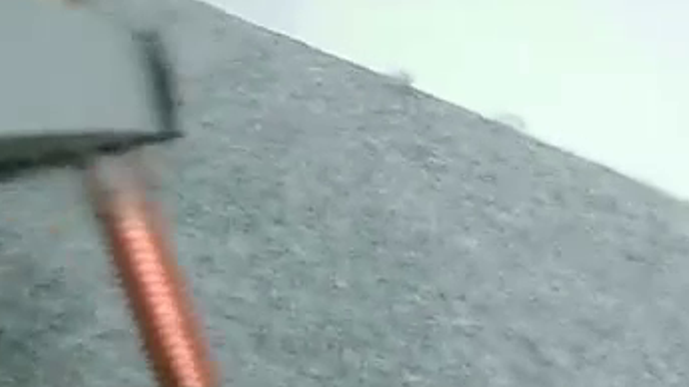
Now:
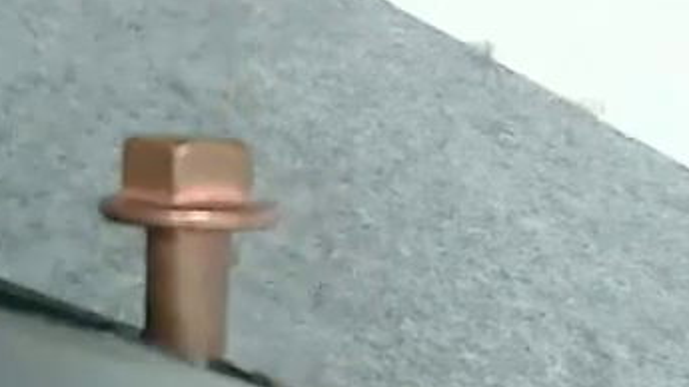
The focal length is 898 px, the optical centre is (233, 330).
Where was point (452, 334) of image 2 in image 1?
[394, 359]
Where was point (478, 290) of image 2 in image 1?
[416, 312]
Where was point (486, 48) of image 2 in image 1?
[403, 78]
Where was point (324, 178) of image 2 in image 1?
[256, 221]
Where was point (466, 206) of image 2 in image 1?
[398, 232]
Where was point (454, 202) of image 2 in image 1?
[386, 229]
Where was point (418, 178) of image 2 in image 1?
[349, 210]
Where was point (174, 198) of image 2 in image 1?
moved
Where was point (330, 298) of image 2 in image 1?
[272, 337]
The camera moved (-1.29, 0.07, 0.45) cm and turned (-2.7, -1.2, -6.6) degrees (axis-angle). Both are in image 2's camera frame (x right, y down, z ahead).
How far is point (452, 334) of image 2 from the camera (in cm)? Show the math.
Match in image 1: (394, 359)
Lens distortion: small
With the camera's turn undone = (394, 359) rotated by (2.7, 1.2, 6.6) degrees = (411, 336)
Shift in x = 411 - 452 = -41 px
Pixels from centre = 411 - 233 = 178 px
Depth = (focal length · move right - pixels from centre · move ahead) / shift = (898 · (-1.29) - 178 · 0.45) / (-41) = (-1158.42 - 80.1) / (-41) = -1238.52 / (-41) = 30.2 cm
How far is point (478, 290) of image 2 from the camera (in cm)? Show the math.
Match in image 1: (416, 312)
Lens distortion: small
With the camera's turn undone = (416, 312) rotated by (2.7, 1.2, 6.6) degrees = (439, 292)
Shift in x = 439 - 478 = -39 px
Pixels from centre = 439 - 233 = 206 px
Depth = (focal length · move right - pixels from centre · move ahead) / shift = (898 · (-1.29) - 206 · 0.45) / (-39) = (-1158.42 - 92.7) / (-39) = -1251.12 / (-39) = 32.1 cm
